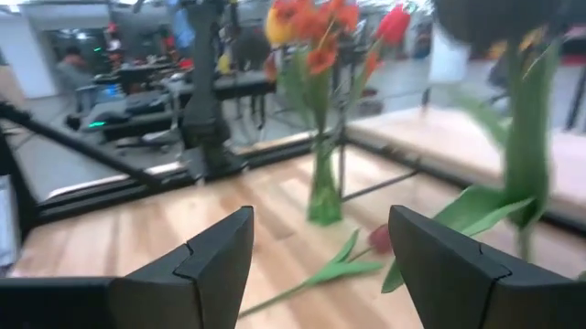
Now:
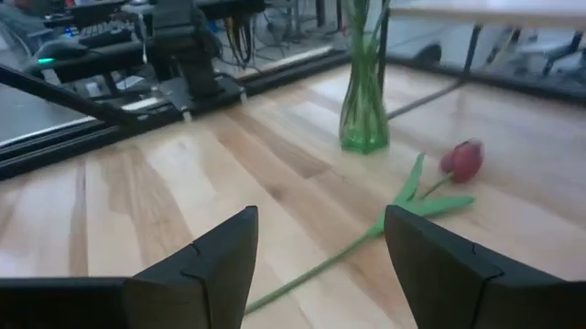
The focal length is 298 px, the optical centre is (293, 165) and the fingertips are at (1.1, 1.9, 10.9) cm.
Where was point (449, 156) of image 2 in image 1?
[373, 233]
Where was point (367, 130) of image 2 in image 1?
[325, 207]
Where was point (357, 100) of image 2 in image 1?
[319, 182]
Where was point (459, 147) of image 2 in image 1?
[380, 227]
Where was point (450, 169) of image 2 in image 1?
[373, 243]
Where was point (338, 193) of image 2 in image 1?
[296, 253]
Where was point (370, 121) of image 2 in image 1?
[327, 200]
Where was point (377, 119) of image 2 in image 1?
[333, 199]
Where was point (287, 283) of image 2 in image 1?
[245, 309]
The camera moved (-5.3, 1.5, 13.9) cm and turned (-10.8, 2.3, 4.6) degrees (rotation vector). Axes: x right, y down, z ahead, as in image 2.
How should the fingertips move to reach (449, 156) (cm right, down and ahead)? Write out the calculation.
Match in image 1: (373, 233)
Lens distortion: small
With the camera's turn undone = (373, 233) rotated by (10.8, -2.3, -4.6) degrees = (361, 169)
Disparity in x = 361 - 449 = -88 px
Pixels from centre = 361 - 293 = 68 px
Depth = (focal length · move right - pixels from centre · move ahead) / disparity = (298 · (-5.3) - 68 · 13.9) / (-88) = (-1579.4 - 945.2) / (-88) = -2524.6 / (-88) = 28.7 cm
Right of the camera = (x - centre x) · depth / focal length = (449 - 293) · 28.7 / 298 = 15.0 cm
Down from the camera = (y - centre y) · depth / focal length = (156 - 165) · 28.7 / 298 = -0.9 cm
From the fingertips = (right, down, depth) - fingertips = (15.0, -0.9, 28.7) - (1.1, 1.9, 10.9) = (13.9, -2.8, 17.8) cm
Is that point where the fingertips would close? no
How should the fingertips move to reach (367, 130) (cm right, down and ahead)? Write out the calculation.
Match in image 1: (325, 207)
Lens distortion: small
With the camera's turn undone = (325, 207) rotated by (10.8, -2.3, -4.6) degrees = (314, 148)
Disparity in x = 314 - 367 = -53 px
Pixels from centre = 314 - 293 = 21 px
Depth = (focal length · move right - pixels from centre · move ahead) / disparity = (298 · (-5.3) - 21 · 13.9) / (-53) = (-1579.4 - 291.9) / (-53) = -1871.3 / (-53) = 35.3 cm
Right of the camera = (x - centre x) · depth / focal length = (367 - 293) · 35.3 / 298 = 8.8 cm
Down from the camera = (y - centre y) · depth / focal length = (130 - 165) · 35.3 / 298 = -4.1 cm
From the fingertips = (right, down, depth) - fingertips = (8.8, -4.1, 35.3) - (1.1, 1.9, 10.9) = (7.7, -6.0, 24.4) cm
Is that point where the fingertips would close? no
